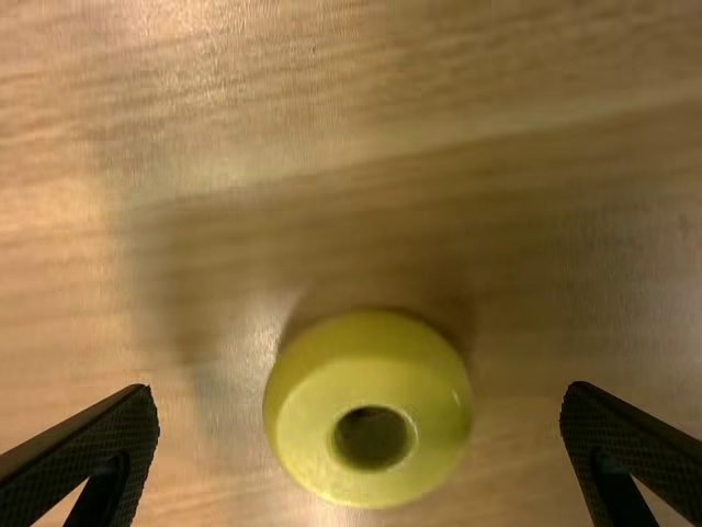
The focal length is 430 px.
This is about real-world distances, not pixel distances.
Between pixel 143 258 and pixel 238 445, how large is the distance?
5.7cm

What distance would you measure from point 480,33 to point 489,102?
13mm

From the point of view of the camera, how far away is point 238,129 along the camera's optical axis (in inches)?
3.44

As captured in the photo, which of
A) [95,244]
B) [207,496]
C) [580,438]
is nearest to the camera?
[580,438]

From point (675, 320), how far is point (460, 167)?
6.9 cm

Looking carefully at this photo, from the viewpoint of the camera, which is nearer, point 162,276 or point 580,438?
point 580,438

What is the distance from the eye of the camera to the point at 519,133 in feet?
0.292

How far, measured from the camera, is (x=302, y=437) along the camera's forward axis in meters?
0.092

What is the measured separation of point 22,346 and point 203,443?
0.168ft

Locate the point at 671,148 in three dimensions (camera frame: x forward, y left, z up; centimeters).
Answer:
(9.0, -6.8, 2.4)

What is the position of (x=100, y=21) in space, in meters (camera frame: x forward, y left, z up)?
(0.080, 0.048, 0.045)

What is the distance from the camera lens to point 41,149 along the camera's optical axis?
0.289ft

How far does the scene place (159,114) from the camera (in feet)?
0.282

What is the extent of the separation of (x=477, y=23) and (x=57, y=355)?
0.122m

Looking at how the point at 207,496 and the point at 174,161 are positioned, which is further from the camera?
the point at 207,496

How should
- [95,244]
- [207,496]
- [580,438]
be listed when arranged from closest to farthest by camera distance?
[580,438] < [95,244] < [207,496]

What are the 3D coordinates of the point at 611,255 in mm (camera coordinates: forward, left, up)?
(99, -60, 1)

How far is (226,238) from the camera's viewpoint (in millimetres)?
96

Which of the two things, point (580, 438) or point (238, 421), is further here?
point (238, 421)

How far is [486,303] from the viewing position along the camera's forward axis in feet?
0.338

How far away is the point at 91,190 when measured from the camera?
0.091m

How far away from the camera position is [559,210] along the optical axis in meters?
0.095
